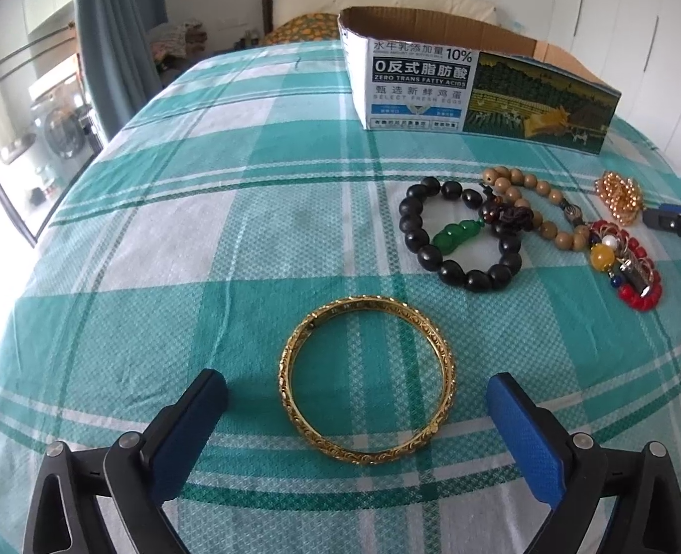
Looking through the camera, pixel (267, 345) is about 12.3 cm away.
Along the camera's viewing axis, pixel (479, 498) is 8.2 cm out.
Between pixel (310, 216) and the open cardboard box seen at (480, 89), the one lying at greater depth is the open cardboard box seen at (480, 89).
